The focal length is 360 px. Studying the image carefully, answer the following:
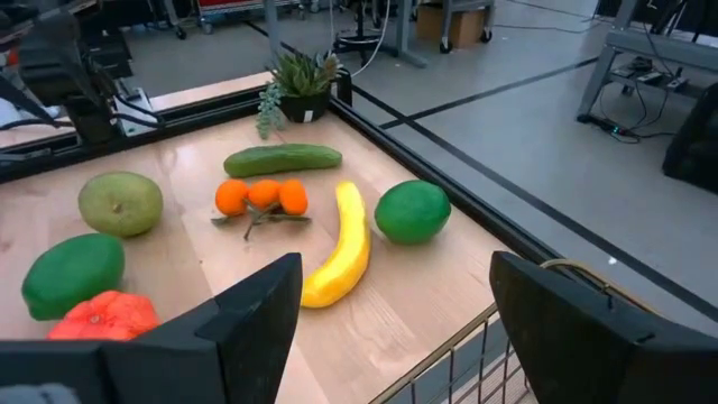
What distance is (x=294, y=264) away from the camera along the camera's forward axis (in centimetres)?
9.6

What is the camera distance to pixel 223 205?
1.401 feet

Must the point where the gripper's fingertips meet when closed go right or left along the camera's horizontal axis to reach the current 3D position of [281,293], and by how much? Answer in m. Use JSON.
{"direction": "left", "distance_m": 0.029}

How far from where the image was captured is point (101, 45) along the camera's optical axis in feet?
9.80

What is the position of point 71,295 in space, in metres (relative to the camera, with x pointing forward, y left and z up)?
(0.311, 0.252, -0.080)

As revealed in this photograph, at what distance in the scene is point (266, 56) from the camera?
128.09 inches

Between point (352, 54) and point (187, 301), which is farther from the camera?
point (352, 54)

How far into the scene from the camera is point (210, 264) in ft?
1.28

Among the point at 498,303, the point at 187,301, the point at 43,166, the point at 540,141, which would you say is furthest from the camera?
the point at 540,141

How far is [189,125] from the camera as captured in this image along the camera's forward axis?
60.6cm

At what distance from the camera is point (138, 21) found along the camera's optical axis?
3626 mm

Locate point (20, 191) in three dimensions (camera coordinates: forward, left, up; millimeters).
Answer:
(490, 465, 17)

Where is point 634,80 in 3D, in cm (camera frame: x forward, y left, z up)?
(231.7, -177.2, 79.9)

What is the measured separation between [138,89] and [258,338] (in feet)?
2.49

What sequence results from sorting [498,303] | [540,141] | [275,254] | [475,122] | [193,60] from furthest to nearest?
[193,60] > [475,122] > [540,141] > [275,254] > [498,303]

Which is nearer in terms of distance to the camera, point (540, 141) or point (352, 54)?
point (540, 141)

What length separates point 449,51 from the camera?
3413 millimetres

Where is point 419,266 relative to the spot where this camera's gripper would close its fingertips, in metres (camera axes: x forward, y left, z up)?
(0.280, -0.052, -0.049)

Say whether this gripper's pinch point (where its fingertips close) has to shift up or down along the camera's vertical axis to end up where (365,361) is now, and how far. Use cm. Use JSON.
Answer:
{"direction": "down", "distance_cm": 11.7}

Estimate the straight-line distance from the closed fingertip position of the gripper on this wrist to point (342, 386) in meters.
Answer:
0.23

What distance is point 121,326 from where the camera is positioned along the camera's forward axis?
0.28 meters

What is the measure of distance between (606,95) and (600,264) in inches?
68.27

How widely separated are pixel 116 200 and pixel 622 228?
191.1cm

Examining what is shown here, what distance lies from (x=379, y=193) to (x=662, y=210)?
6.181ft

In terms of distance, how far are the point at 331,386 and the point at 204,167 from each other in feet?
1.22

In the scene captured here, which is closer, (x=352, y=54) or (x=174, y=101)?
(x=174, y=101)

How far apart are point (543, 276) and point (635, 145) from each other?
2.65 meters
